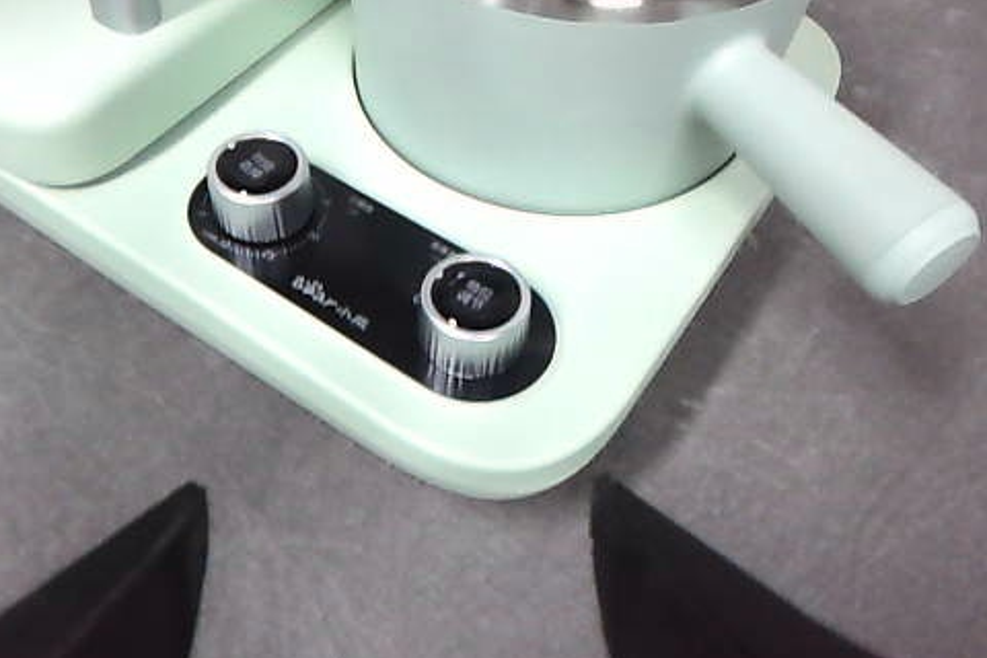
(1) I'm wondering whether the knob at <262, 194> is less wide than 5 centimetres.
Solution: yes
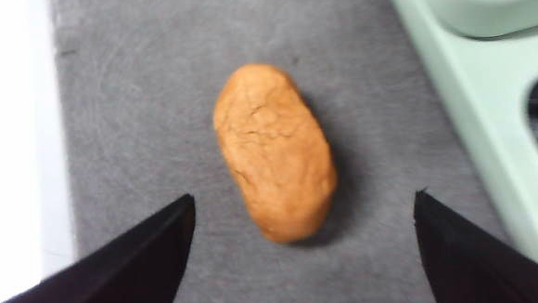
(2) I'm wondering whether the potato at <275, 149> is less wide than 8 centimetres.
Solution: yes
